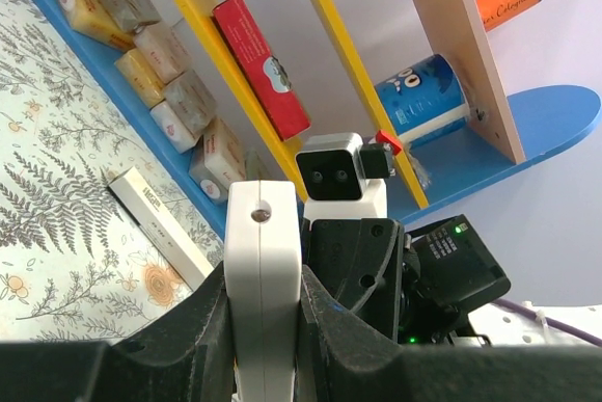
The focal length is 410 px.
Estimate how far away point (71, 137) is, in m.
0.389
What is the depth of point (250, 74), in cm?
51.6
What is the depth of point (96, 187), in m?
0.387
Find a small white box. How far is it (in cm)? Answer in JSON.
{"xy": [131, 189], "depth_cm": 40.1}
